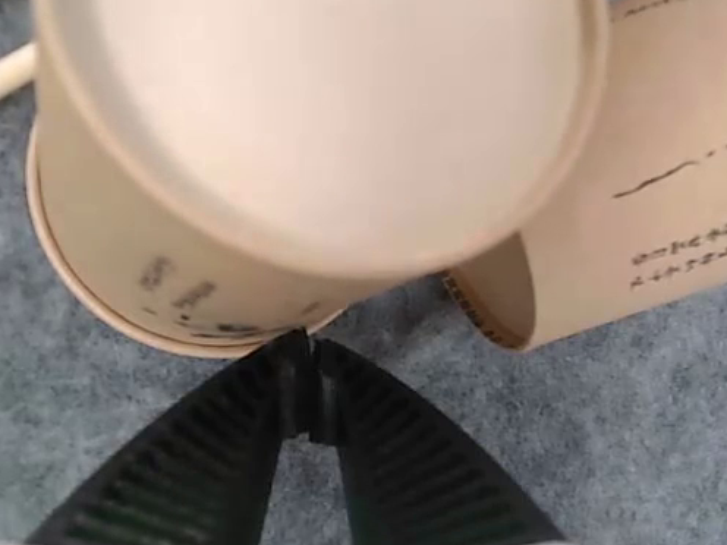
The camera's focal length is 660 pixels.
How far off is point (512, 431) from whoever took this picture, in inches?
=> ~6.4 in
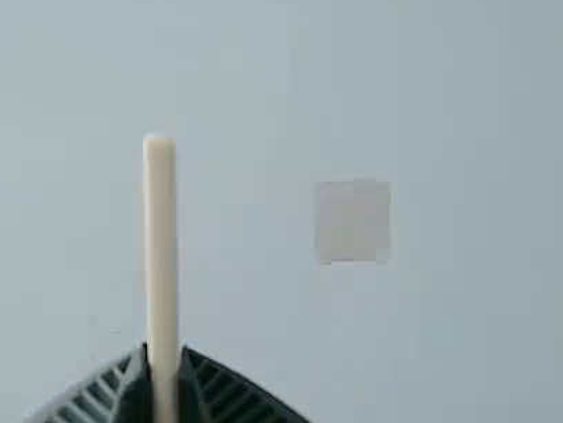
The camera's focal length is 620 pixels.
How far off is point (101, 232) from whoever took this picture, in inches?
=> ~15.2 in
